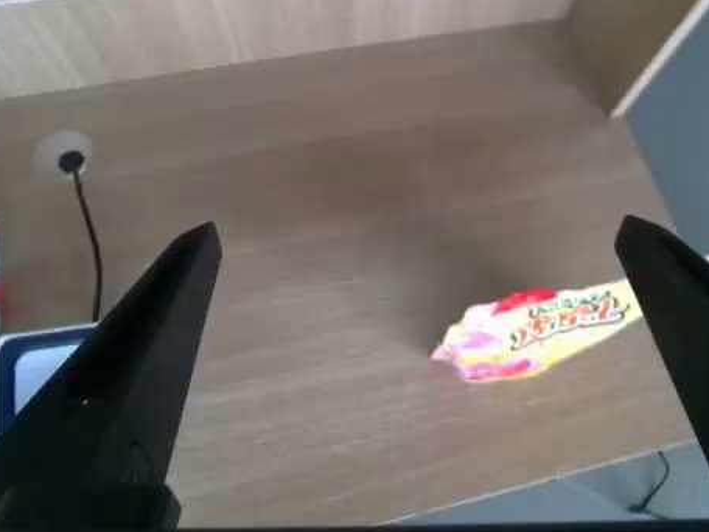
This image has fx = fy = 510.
Check whether the distance from the camera to the spot at pixel 474,162 exceeds 80 centimeters. Nope.
Check whether the distance from the camera to the spot at pixel 590,254 exceeds 120 centimeters. Nope.
Check whether the distance from the camera to the spot at pixel 434,511 exceeds 100 centimeters. Nope.
Check whether the distance from the camera to the spot at pixel 496,91 exceeds 35 centimeters. Yep.
Check whether the distance from the camera to the spot at pixel 148,49 exceeds 63 centimeters. Nope.
Check whether the distance from the camera to the spot at pixel 136,322 exceeds 3.7 centimeters. Yep.
Camera distance of the spot at pixel 20,119? Report lengths in cm. 51.3 centimeters.
Report the point-to-point distance between the spot at pixel 136,322 and the spot at pixel 434,511. Report lengths in cm. 38.9 centimeters.
